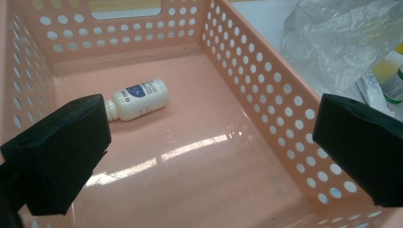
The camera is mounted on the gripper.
**Question:** What's the distance from my viewpoint to the small white bottle at (140, 100) (millimetres)? Digits only.
**Answer:** 199

**Question:** More than 90 mm between the camera and the spot at pixel (166, 185)? Answer yes or no.
**Answer:** yes

**Question:** From the small white bottle at (140, 100), how far is the spot at pixel (117, 93) (millimetres)? Digits only.
**Answer:** 22

